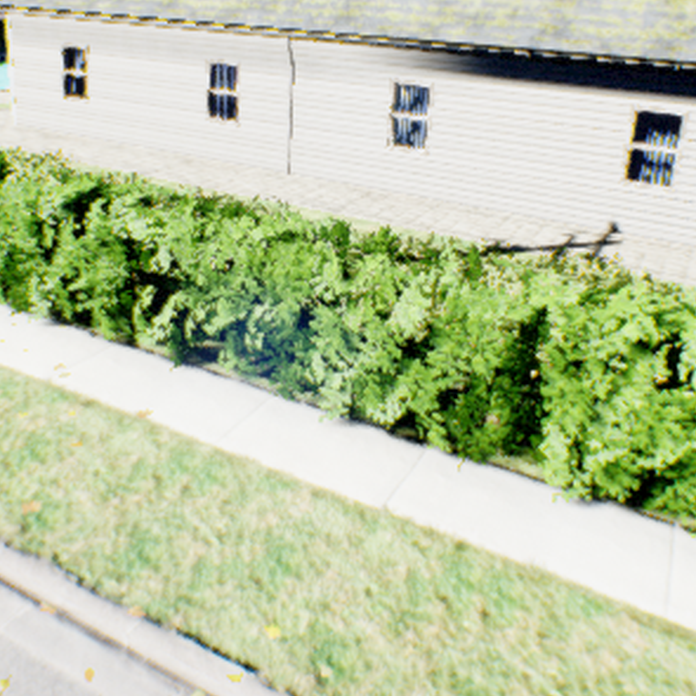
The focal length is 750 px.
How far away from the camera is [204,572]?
19.7 feet

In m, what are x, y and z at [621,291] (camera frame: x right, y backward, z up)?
(2.42, -6.81, 0.55)

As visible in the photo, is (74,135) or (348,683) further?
(74,135)

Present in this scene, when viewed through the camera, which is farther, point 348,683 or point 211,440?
point 211,440

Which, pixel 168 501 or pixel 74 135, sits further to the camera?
pixel 74 135

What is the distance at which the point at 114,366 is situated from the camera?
341 inches

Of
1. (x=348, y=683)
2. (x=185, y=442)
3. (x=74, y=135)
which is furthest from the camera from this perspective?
(x=74, y=135)

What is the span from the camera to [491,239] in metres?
14.2

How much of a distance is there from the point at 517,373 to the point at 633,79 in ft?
31.0

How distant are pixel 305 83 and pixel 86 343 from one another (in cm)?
1007

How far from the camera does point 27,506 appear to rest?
21.3 feet

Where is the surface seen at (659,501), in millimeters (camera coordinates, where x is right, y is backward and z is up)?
(2672, -6938, -1248)

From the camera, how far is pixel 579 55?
547 inches

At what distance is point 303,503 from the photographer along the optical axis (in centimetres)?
679

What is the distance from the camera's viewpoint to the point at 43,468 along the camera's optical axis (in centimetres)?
694

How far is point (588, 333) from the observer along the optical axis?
6.54m

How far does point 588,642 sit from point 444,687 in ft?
3.71

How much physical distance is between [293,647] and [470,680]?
3.83ft

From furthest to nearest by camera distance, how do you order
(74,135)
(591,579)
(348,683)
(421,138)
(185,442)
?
(74,135) → (421,138) → (185,442) → (591,579) → (348,683)

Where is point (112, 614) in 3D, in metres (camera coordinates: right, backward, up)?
(-1.64, -5.58, -1.78)

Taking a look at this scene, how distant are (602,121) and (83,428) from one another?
37.6 ft

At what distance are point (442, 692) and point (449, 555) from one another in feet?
4.10

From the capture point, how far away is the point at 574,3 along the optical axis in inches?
569
